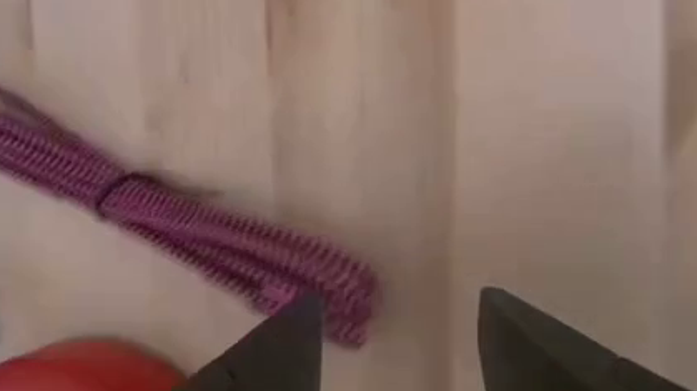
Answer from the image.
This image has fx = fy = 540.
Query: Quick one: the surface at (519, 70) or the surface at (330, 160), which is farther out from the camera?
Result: surface at (330, 160)
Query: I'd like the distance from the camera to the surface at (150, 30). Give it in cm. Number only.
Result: 16.3
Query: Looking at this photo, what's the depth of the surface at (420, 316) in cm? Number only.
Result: 13.1
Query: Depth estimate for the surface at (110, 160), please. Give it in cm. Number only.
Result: 16.6
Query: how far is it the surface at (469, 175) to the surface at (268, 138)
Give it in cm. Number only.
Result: 5.5
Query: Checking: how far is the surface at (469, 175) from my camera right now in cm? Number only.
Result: 12.5
